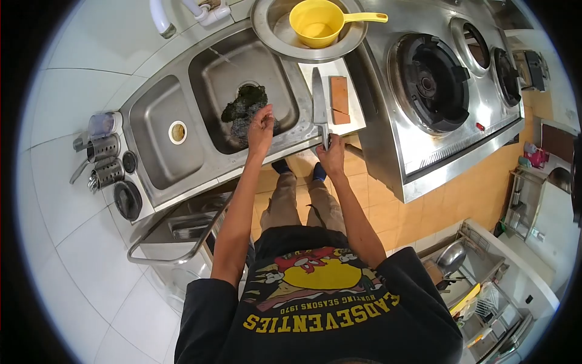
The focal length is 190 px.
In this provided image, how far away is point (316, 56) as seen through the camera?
39.6cm

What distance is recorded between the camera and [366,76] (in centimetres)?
50.2

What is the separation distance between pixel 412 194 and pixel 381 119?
27.6cm

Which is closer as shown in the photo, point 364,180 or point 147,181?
point 147,181

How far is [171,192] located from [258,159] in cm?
48.3

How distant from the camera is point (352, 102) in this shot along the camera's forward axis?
550mm

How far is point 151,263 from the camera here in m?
0.651

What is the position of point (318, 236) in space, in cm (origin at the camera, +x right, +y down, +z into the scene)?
(4.8, 15.6, 50.8)

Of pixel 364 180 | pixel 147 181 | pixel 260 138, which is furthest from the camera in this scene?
pixel 364 180

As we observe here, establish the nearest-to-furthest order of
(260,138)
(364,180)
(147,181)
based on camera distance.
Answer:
1. (260,138)
2. (147,181)
3. (364,180)

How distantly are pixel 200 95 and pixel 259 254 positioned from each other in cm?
58.1

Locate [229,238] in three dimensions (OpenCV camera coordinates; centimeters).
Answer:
(-14.1, 11.2, 33.3)

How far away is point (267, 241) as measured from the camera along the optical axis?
0.534m

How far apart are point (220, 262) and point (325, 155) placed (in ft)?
1.223

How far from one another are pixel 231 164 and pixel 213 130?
0.146m

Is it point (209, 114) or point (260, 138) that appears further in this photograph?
point (209, 114)

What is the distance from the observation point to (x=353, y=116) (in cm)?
56.3

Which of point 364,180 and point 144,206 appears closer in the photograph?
point 144,206

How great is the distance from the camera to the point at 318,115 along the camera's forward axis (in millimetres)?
538

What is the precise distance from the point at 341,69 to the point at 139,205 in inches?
37.85

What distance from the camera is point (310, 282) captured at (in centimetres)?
27.2

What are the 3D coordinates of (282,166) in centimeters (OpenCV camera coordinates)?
(-13.1, -10.0, 122.7)

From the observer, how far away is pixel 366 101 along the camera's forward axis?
58.2 centimetres
